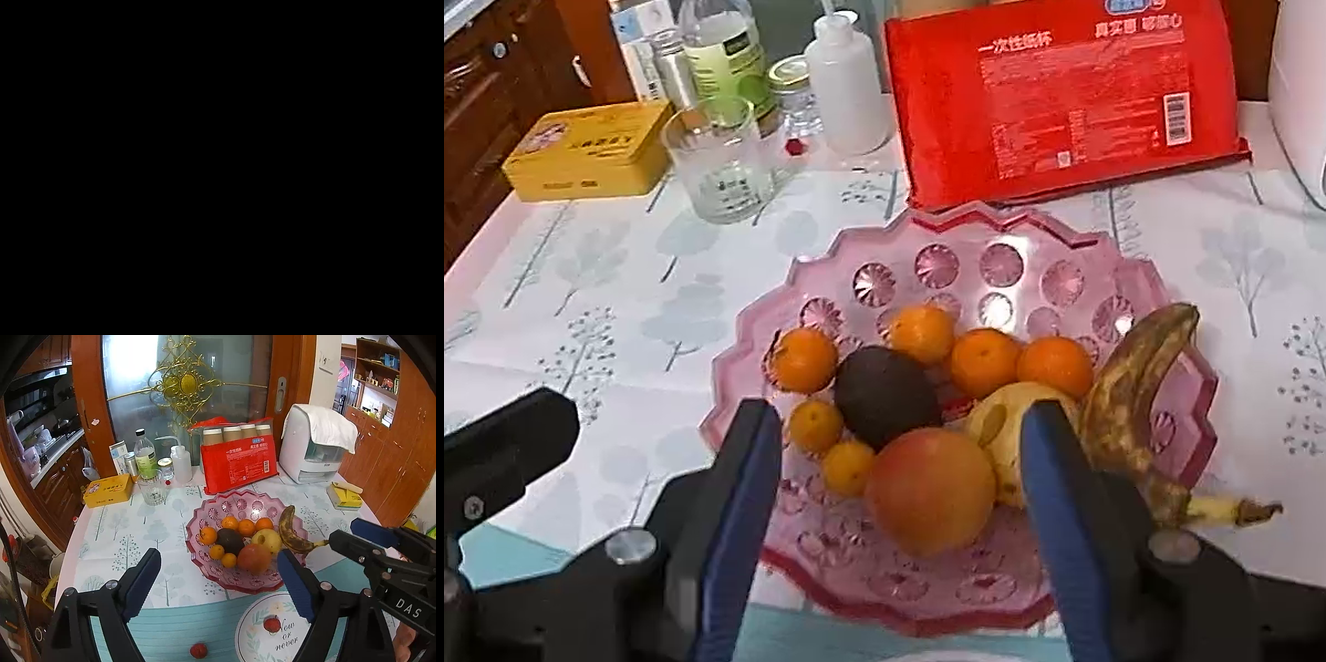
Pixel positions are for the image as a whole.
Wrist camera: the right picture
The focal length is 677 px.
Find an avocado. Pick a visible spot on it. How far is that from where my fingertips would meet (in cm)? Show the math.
Where the fingertips would meet: at (905, 425), depth ~ 12.9 cm
Avocado: at (887, 394), depth ~ 36.7 cm
Forward = object depth - fingertip depth = 36.7 - 12.9 = 23.8 cm
Right of the fingertips ~ -0.8 cm
Down from the fingertips ~ 5.0 cm
Total distance = sqrt(forward**2 + right**2 + down**2) = sqrt(23.8**2 + (-0.8)**2 + 5.0**2) = 24.3 cm
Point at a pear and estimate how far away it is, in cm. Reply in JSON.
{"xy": [997, 420], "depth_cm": 34.1}
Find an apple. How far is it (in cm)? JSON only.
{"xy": [933, 491], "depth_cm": 30.1}
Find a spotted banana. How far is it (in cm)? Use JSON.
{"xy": [1135, 404], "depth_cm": 31.6}
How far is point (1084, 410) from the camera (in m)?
0.330
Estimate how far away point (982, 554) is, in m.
0.319
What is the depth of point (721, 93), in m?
0.623
